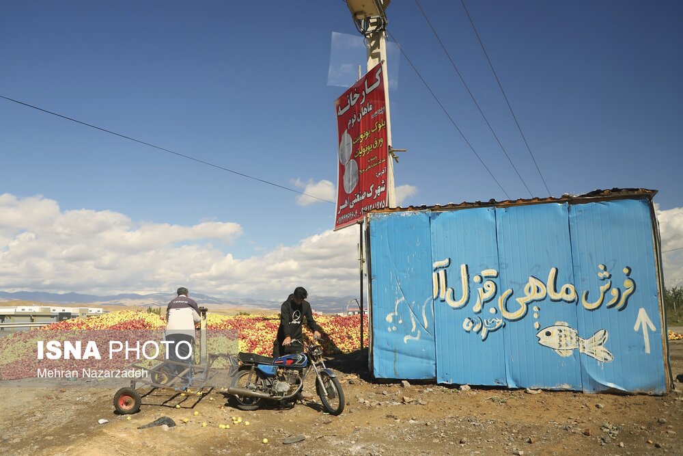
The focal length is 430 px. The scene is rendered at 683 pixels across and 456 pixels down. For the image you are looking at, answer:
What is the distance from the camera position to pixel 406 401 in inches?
336

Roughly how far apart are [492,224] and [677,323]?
24.8 meters

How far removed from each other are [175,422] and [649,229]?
961cm

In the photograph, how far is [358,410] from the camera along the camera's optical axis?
26.4 ft

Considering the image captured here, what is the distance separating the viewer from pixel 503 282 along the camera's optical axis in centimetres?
939

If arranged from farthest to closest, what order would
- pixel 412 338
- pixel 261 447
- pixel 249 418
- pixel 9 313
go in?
pixel 9 313, pixel 412 338, pixel 249 418, pixel 261 447

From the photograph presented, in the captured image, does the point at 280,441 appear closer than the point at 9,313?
Yes

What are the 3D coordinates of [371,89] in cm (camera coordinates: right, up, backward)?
(95, 432, -1353)

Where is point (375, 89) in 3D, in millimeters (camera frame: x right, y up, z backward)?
(1047, 4273, -13391)

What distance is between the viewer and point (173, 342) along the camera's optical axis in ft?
27.8

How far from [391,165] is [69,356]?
11.4 metres

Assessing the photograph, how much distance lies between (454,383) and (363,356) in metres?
3.92

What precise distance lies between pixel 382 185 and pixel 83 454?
964 cm

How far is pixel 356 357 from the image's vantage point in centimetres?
1312

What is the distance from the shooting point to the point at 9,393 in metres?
9.48

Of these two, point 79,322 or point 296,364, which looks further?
point 79,322

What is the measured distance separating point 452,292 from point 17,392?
9.87m

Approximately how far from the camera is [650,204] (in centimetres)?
874

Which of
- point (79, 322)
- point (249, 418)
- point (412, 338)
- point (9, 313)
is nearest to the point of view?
point (249, 418)

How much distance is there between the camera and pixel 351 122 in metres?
14.5

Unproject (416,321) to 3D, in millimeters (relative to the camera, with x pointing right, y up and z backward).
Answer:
(1688, -2112, -9758)

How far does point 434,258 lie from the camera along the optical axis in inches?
387

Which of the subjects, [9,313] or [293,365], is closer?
[293,365]
